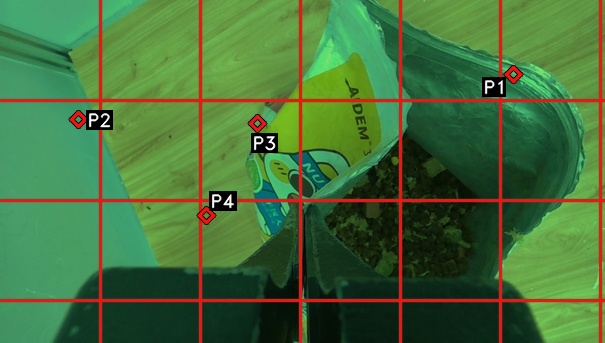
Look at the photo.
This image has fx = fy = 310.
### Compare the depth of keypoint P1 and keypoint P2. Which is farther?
Keypoint P2.

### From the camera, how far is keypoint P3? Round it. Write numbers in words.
Forty-four centimetres.

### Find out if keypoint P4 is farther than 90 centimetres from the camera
No.

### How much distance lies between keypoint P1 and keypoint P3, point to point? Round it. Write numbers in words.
Thirty-four centimetres.

